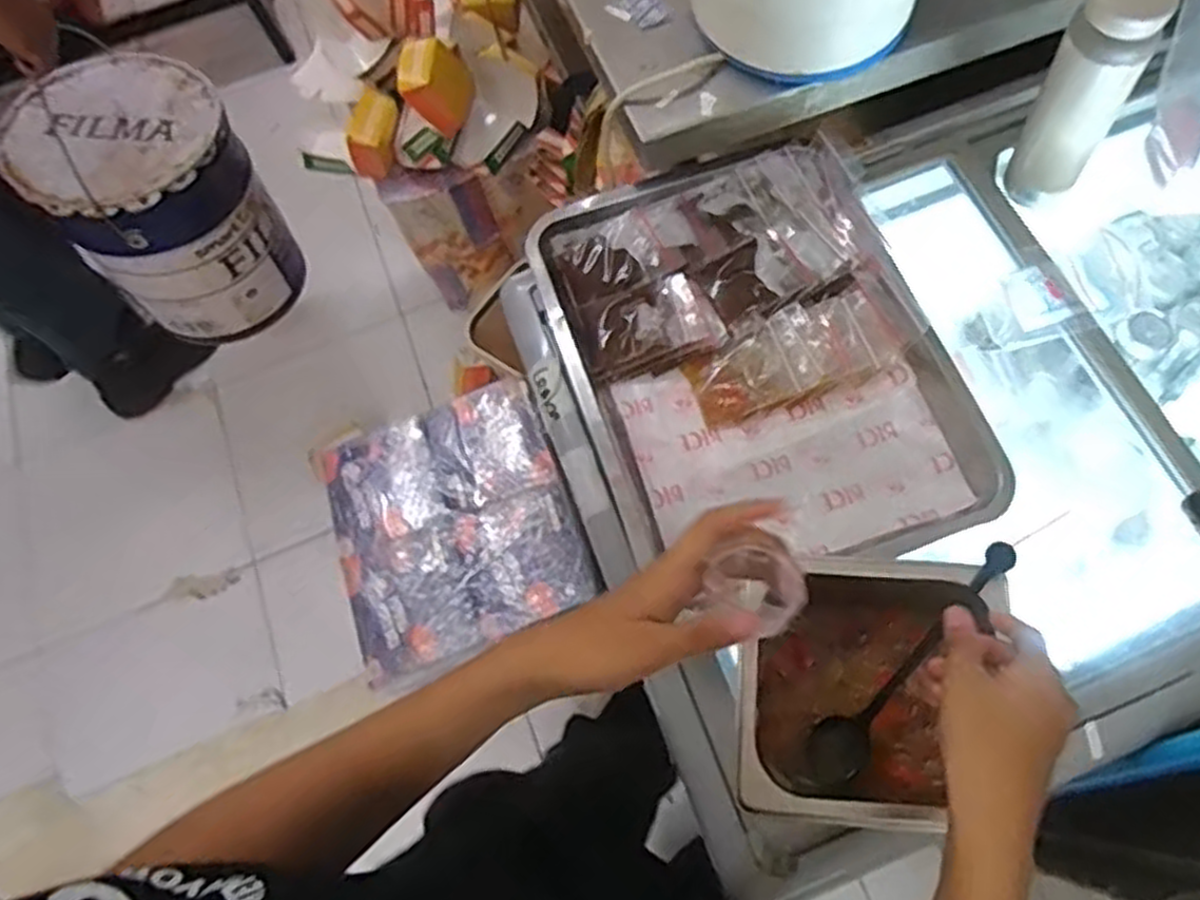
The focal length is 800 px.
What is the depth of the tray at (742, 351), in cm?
67.8
